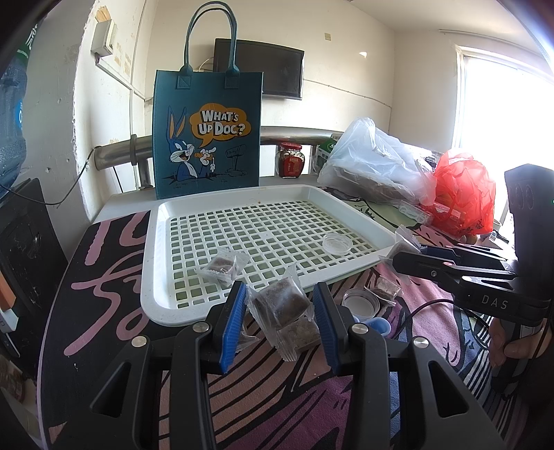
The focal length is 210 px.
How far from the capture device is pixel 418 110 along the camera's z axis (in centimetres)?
165.2

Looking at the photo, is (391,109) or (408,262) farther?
(391,109)

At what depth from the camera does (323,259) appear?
25.5 cm

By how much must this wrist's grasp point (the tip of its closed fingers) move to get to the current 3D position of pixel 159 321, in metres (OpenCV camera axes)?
(-0.088, 0.032, 0.000)

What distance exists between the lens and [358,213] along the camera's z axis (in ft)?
1.080

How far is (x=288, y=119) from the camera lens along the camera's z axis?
163.2 cm

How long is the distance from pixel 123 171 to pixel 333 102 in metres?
1.863

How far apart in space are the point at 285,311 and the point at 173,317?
0.089 metres

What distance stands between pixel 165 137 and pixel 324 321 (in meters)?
0.459

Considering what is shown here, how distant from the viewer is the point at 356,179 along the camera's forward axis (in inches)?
18.86

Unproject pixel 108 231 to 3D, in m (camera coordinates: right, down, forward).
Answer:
(-0.290, -0.001, 0.280)

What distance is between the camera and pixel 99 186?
0.396 meters

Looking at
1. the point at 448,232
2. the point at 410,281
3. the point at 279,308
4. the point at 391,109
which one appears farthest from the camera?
the point at 391,109

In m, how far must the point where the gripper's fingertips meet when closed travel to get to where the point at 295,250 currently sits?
0.141

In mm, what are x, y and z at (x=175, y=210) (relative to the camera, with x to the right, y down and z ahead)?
(-172, -37, 326)

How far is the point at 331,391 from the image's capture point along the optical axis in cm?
12.5

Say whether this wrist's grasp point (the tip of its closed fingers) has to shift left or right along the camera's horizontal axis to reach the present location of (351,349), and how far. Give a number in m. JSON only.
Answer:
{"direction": "right", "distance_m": 0.028}

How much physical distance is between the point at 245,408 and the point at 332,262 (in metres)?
0.187

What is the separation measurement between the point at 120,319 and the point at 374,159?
57.7 centimetres

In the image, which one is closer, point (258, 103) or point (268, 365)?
point (268, 365)

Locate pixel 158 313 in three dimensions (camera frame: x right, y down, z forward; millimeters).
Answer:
(-93, 63, 137)

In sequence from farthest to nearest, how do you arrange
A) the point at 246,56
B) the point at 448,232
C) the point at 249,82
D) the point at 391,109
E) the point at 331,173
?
the point at 391,109 > the point at 246,56 > the point at 331,173 > the point at 249,82 > the point at 448,232

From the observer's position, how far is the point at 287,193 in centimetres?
41.3

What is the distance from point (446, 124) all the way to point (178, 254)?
93.63 inches

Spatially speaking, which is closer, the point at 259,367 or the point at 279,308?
the point at 279,308

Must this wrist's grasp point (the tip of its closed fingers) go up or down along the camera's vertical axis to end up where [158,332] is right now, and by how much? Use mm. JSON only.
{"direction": "down", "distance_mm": 56}

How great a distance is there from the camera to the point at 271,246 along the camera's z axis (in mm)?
273
